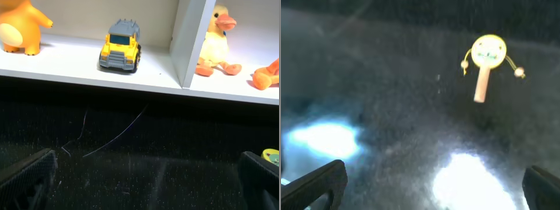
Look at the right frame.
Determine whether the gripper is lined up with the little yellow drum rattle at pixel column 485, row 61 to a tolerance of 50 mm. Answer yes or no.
No.
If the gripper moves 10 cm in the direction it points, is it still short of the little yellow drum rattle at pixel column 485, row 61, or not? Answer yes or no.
Yes.
